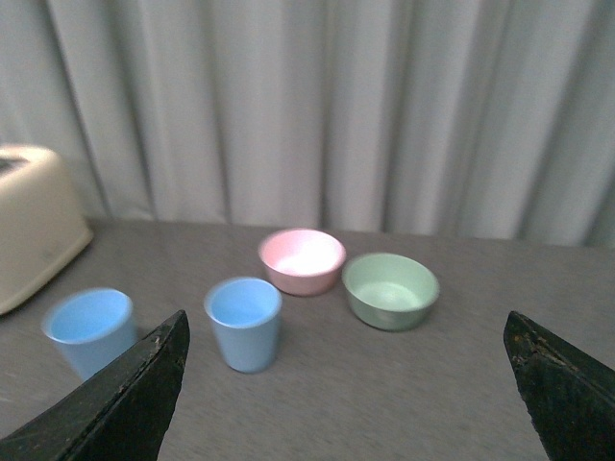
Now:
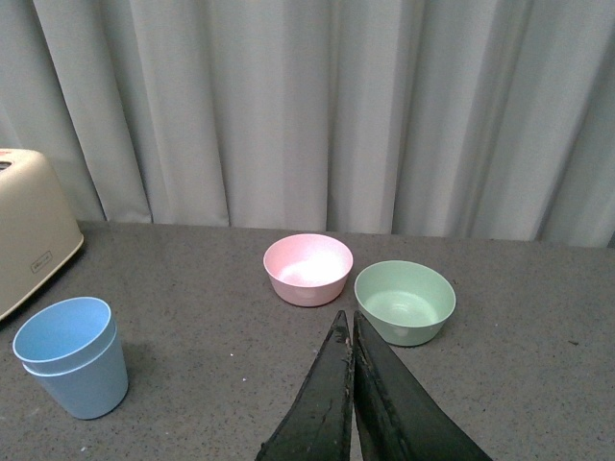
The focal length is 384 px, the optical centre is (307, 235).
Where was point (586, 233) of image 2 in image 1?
[563, 232]
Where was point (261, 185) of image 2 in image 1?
[259, 185]
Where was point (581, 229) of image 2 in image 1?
[558, 228]
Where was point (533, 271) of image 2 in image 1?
[512, 266]
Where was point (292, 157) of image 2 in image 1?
[289, 158]
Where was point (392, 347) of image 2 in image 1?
[379, 331]
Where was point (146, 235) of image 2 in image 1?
[149, 231]
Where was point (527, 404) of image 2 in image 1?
[500, 381]
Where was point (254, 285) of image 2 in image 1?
[251, 277]
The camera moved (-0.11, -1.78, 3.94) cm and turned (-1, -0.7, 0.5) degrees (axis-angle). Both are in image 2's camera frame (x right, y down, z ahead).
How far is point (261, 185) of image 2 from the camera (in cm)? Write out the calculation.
Match in image 1: (259, 185)
Lens distortion: small
Corrected for the turn = (259, 185) rotated by (1, 0.7, -0.5) degrees = (263, 179)
Shift in y = 179 - 185 = -6 px, too small to triangulate
Depth by eye ≈ 63.4 cm
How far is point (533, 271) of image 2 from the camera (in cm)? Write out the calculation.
Match in image 1: (512, 266)
Lens distortion: small
Corrected for the turn = (512, 266) rotated by (1, 0.7, -0.5) degrees = (518, 258)
Shift in x = 518 - 533 = -15 px
Pixels from centre = 518 - 307 = 211 px
Depth = (focal length · move right - pixels from centre · move ahead) / shift = (384 · (-0.11) - 211 · 3.94) / (-15) = (-42.24 - 831.34) / (-15) = -873.58 / (-15) = 58.2 cm
